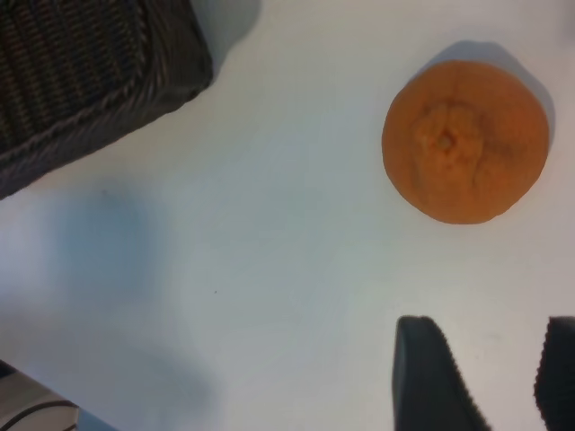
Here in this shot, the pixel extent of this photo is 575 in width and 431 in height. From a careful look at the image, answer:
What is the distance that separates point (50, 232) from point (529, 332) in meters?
0.430

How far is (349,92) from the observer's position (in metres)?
0.336

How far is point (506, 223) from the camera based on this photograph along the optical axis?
0.307 meters

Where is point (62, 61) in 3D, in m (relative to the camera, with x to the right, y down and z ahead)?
(-0.148, -0.094, 0.303)

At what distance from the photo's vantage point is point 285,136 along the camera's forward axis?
358 mm

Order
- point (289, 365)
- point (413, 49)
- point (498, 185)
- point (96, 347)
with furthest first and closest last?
point (96, 347), point (289, 365), point (413, 49), point (498, 185)

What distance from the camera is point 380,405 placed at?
0.354 meters

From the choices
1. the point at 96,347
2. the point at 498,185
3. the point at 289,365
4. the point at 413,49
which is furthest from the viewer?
the point at 96,347

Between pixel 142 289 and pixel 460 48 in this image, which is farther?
pixel 142 289

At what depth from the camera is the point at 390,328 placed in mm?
344

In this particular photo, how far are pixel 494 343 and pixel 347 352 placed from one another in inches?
4.17

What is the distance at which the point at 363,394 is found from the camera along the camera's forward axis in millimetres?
358

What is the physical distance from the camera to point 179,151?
396 mm

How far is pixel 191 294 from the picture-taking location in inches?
16.08

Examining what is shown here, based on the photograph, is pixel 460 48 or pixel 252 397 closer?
pixel 460 48

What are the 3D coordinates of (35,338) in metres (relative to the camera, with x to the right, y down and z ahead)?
(-0.265, 0.139, 0.485)

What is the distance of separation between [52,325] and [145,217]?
16.7 centimetres

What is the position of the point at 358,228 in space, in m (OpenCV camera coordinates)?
(0.050, 0.018, 0.345)

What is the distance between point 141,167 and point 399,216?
9.06 inches

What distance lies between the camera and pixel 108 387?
17.92 inches

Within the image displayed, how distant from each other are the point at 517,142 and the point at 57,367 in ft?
1.542

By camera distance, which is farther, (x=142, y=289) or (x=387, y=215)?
(x=142, y=289)

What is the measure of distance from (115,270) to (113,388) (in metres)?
0.118
